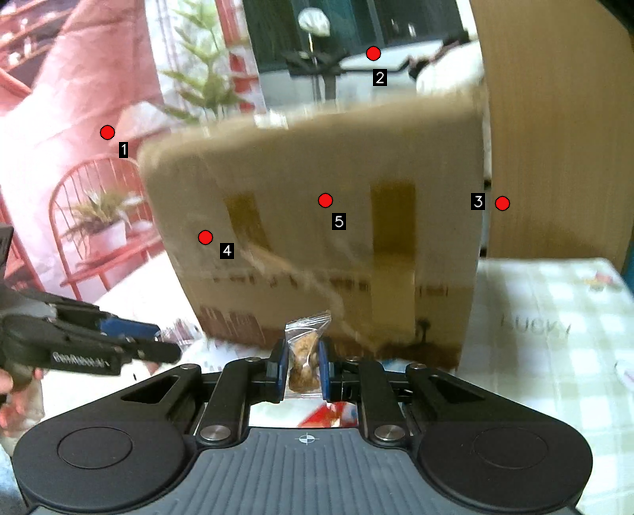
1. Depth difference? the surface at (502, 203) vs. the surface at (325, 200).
approx. 291 millimeters
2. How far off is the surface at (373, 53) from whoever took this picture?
approx. 1122 millimeters
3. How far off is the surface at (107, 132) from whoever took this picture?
approx. 742 millimeters
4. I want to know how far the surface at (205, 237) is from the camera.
approx. 256 millimeters
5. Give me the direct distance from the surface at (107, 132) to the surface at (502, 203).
approx. 1146 millimeters
